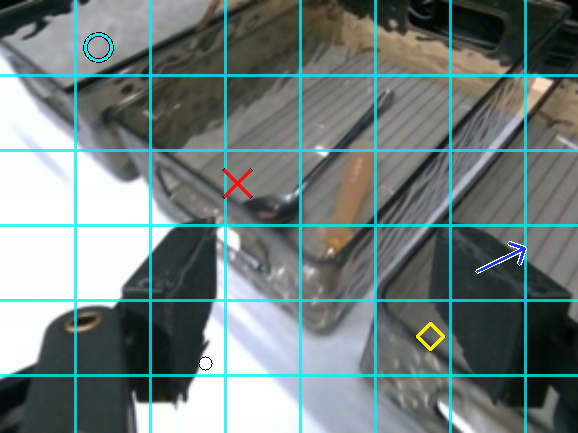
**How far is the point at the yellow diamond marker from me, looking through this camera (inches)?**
8.0 in

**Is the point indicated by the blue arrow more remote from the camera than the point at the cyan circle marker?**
No

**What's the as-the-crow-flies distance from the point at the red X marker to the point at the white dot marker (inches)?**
5.0 in

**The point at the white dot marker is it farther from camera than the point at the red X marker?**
No

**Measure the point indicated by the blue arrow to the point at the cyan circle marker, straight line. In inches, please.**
15.3 in

